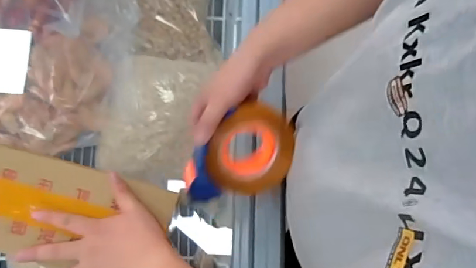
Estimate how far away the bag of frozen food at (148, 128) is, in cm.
83.3
